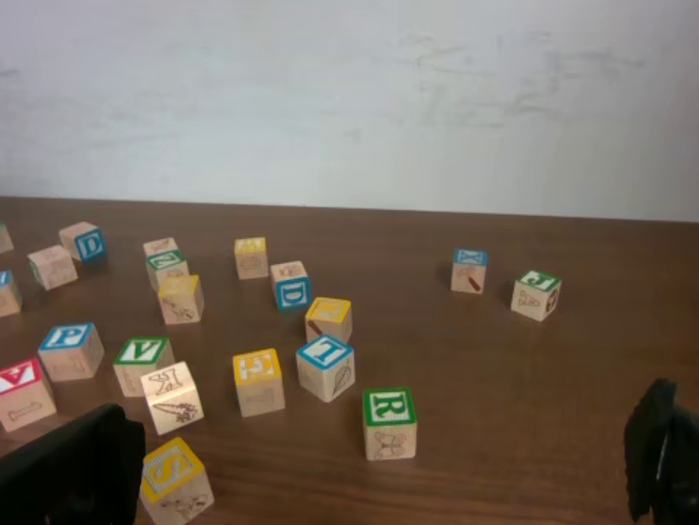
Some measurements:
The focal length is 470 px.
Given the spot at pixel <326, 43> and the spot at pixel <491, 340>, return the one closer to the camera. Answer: The spot at pixel <491, 340>.
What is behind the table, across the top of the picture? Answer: A pale wall
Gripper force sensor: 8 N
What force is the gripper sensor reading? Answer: 8 N
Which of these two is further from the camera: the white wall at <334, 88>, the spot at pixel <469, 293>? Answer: The white wall at <334, 88>, I'd say.
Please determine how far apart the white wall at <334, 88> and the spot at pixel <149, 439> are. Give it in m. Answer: My estimate is 0.434 meters.
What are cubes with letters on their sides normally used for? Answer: Playing and learning letters
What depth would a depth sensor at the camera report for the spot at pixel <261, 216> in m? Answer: Roughly 0.631 meters from the viewpoint.
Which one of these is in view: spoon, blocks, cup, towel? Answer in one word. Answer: Blocks
